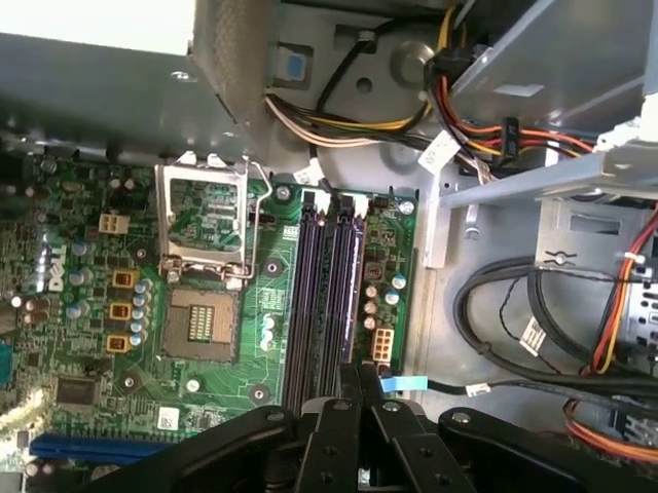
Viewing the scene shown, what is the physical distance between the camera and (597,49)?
0.140 meters

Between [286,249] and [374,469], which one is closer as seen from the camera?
[374,469]

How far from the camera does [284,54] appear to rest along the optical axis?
0.785 feet

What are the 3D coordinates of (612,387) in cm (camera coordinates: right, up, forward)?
(15.4, -7.5, 22.0)

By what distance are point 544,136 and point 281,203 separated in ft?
0.494

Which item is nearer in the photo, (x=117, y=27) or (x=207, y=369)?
(x=117, y=27)

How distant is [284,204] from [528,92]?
13.5 centimetres

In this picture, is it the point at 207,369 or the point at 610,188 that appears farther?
the point at 207,369

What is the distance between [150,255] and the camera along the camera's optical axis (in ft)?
0.755

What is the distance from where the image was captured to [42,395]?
231 millimetres

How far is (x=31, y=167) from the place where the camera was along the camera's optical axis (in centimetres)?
22.4

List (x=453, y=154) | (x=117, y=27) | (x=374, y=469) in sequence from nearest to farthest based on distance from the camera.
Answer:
(x=117, y=27) < (x=374, y=469) < (x=453, y=154)

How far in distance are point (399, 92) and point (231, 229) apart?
129 mm

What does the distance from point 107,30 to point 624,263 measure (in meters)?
0.229

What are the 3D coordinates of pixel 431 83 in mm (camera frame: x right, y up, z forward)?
(47, 78, 188)

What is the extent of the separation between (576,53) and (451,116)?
0.209ft

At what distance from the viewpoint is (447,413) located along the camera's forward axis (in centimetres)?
11.0

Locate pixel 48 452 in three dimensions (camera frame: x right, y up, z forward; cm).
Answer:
(-15.7, -11.2, 22.4)

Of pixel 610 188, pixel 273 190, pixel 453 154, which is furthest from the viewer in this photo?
pixel 273 190

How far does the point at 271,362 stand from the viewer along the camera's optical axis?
237mm

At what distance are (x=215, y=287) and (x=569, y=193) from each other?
18.4 cm

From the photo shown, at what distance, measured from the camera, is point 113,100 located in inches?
5.24

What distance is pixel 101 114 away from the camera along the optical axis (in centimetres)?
15.4
